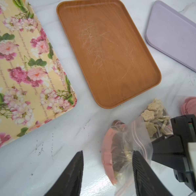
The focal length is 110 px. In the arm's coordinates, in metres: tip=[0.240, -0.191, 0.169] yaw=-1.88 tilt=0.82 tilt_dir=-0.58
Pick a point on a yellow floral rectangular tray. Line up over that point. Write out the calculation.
Yellow floral rectangular tray: at (4, 68)
Where the gripper would land: (88, 142)
Gap right in the image: about -0.181 m
Gap up in the image: about 0.139 m
Image right, in the arm's axes = (cos(yaw), sin(yaw)) = (cos(-1.88), sin(-1.88)) = (-0.304, -0.953)
Image up, in the arm's axes = (-sin(yaw), cos(yaw)) = (0.953, -0.304)
Move = gap right * image right + gap up * image up = -0.181 * (-0.304, -0.953) + 0.139 * (0.953, -0.304) = (0.187, 0.130) m
New position = tip + move = (0.240, -0.191) + (0.187, 0.130) = (0.427, -0.061) m
Distance to move = sqrt(0.187^2 + 0.130^2) = 0.228 m
Lined up already (within 0.02 m)? 0.228 >= 0.02, so no
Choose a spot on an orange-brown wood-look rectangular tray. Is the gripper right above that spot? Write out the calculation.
Orange-brown wood-look rectangular tray: at (106, 50)
Where the gripper would land: (88, 142)
Gap right in the image: about 0.035 m
Gap up in the image: about 0.225 m
Image right, in the arm's axes = (cos(yaw), sin(yaw)) = (cos(-1.88), sin(-1.88)) = (-0.304, -0.953)
Image up, in the arm's axes = (-sin(yaw), cos(yaw)) = (0.953, -0.304)
Move = gap right * image right + gap up * image up = 0.035 * (-0.304, -0.953) + 0.225 * (0.953, -0.304) = (0.204, -0.102) m
New position = tip + move = (0.240, -0.191) + (0.204, -0.102) = (0.444, -0.293) m
Distance to move = sqrt(0.204^2 + (-0.102)^2) = 0.228 m
Lined up (within 0.02 m)? 0.228 >= 0.02, so no
